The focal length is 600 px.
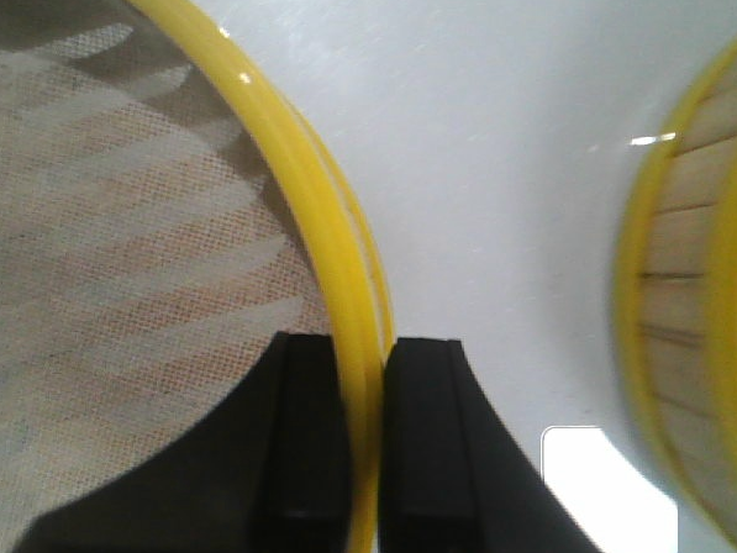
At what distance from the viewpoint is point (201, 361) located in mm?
169

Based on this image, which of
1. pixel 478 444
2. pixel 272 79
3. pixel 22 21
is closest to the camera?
pixel 478 444

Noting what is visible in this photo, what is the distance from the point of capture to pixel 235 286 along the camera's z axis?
6.60 inches

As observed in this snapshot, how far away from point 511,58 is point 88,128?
13.3 cm

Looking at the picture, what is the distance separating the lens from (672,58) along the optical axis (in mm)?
197

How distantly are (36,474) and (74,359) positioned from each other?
0.108 feet

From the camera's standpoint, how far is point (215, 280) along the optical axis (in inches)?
6.64

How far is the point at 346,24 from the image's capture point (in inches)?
7.69

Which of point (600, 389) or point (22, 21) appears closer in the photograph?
point (22, 21)

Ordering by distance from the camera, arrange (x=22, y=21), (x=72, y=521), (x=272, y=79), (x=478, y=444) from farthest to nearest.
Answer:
1. (x=272, y=79)
2. (x=22, y=21)
3. (x=478, y=444)
4. (x=72, y=521)

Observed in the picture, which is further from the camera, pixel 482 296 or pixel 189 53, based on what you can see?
pixel 482 296

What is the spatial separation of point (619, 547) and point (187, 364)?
0.150 meters

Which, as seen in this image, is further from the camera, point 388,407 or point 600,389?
point 600,389

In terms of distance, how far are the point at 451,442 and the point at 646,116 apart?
0.157 m

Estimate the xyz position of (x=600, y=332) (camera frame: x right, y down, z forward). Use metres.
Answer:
(0.076, 0.018, 0.201)

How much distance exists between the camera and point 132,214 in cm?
17.3

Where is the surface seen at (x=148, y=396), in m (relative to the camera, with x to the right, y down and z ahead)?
(-0.061, 0.033, 0.172)

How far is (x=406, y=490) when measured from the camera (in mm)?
76

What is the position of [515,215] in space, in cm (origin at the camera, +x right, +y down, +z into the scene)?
(4.9, -2.0, 19.9)

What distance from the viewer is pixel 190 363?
0.557ft

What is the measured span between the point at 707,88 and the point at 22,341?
21.6 cm

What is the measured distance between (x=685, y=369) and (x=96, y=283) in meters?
0.165

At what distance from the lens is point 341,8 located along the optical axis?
0.195 meters
